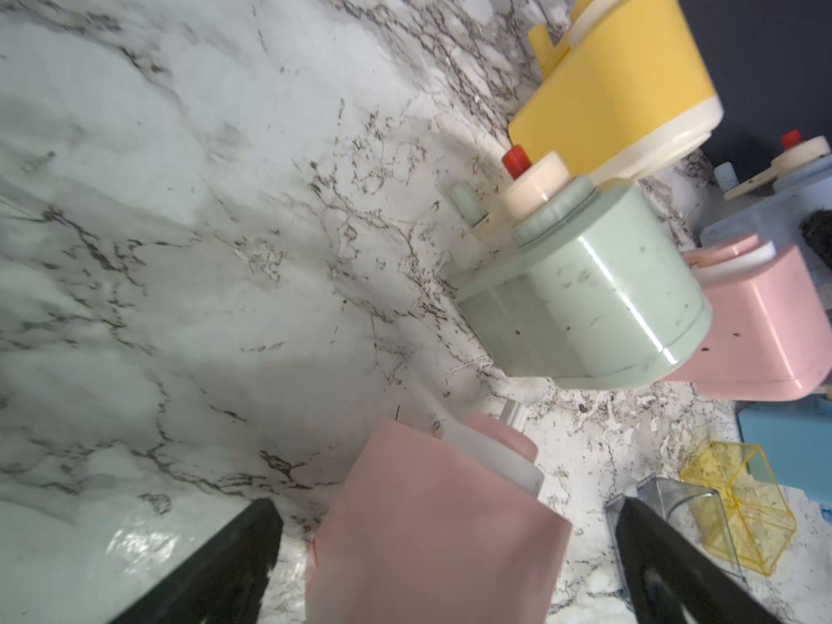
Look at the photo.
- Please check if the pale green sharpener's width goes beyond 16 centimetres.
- no
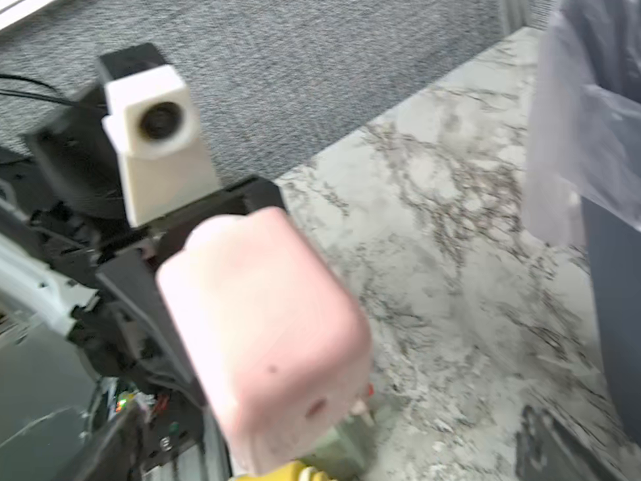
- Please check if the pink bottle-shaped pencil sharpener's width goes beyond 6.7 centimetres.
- no
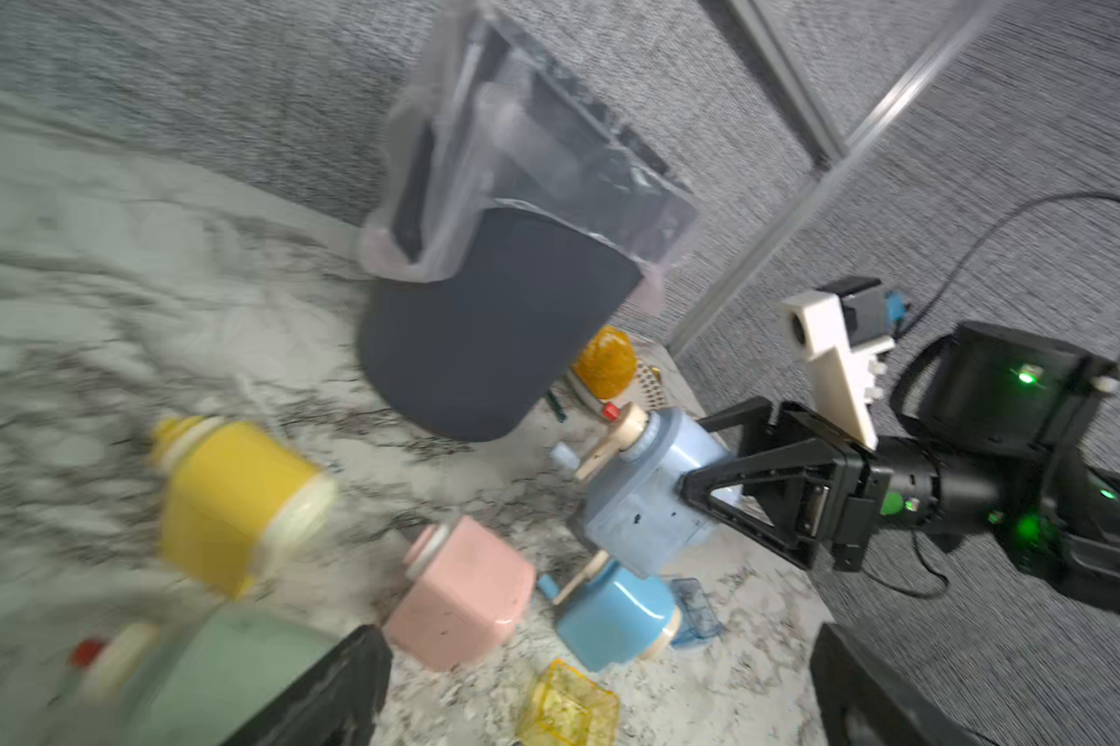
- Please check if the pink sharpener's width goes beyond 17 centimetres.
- no
